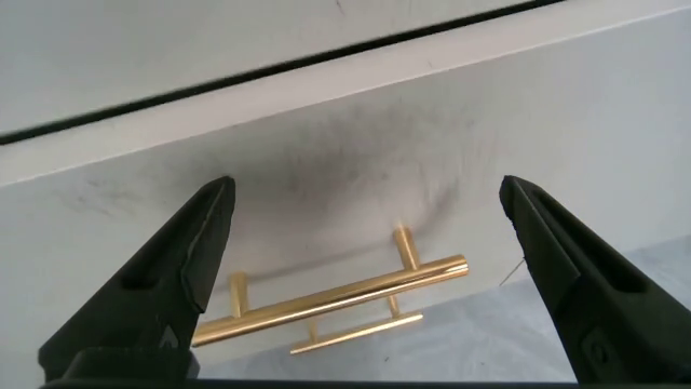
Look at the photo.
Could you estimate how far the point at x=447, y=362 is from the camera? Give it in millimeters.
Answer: Roughly 572 millimeters.
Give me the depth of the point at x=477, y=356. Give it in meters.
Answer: I'd estimate 0.571 meters.
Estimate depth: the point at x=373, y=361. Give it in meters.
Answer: I'd estimate 0.586 meters.
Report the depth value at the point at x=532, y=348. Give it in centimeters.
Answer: Looks like 56.8 centimeters.
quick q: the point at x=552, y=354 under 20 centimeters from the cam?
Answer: No
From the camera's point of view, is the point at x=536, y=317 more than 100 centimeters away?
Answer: No
